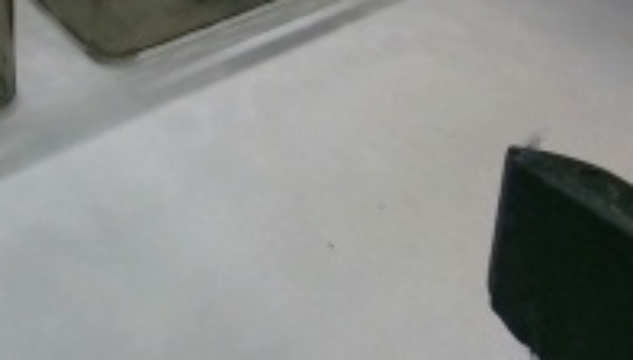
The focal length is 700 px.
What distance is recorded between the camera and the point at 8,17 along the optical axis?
7.27 inches

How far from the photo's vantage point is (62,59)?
0.751 feet

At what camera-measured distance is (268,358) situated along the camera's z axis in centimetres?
17.2

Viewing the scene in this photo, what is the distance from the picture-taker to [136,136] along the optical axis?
0.698ft

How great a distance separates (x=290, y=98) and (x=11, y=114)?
0.095 metres

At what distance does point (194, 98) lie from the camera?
0.232 meters

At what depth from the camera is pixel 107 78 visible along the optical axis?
228mm

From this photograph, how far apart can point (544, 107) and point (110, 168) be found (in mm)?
164

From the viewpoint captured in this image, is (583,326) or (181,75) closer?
(583,326)

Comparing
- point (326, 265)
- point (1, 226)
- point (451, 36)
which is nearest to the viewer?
point (1, 226)

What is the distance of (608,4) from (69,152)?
266 millimetres

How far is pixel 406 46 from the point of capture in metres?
0.284

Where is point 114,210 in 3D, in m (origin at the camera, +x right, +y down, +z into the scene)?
(-0.057, 0.009, 0.190)

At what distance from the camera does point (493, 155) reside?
0.819ft

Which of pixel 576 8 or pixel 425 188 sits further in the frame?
pixel 576 8

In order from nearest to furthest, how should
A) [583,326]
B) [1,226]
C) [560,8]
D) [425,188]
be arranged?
[583,326]
[1,226]
[425,188]
[560,8]

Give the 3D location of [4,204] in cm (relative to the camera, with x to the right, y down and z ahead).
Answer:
(-8.6, 0.7, 18.1)

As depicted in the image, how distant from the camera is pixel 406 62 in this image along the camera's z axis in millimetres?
277

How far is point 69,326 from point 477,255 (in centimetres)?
11.7

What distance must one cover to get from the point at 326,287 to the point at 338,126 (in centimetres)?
6.8

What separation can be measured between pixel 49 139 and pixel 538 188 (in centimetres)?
15.3

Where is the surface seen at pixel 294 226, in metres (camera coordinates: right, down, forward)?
(-0.007, 0.013, 0.204)

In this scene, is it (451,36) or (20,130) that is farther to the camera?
(451,36)
